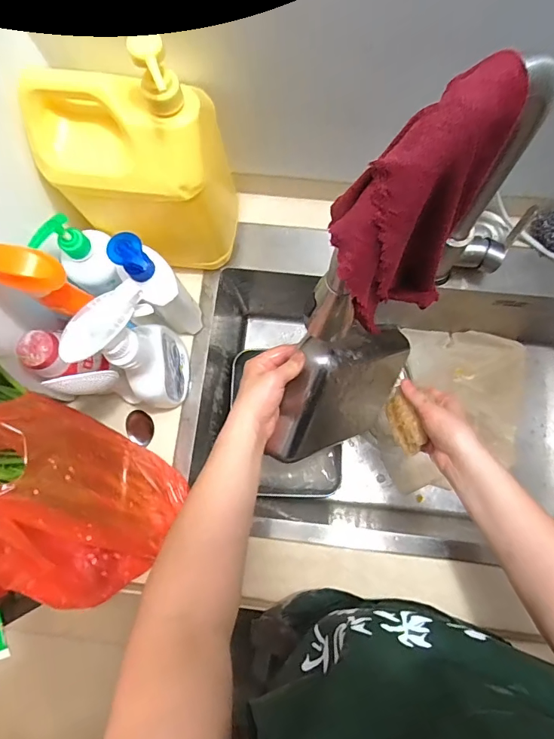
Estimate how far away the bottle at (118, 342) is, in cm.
49.3
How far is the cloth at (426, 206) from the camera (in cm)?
33.4
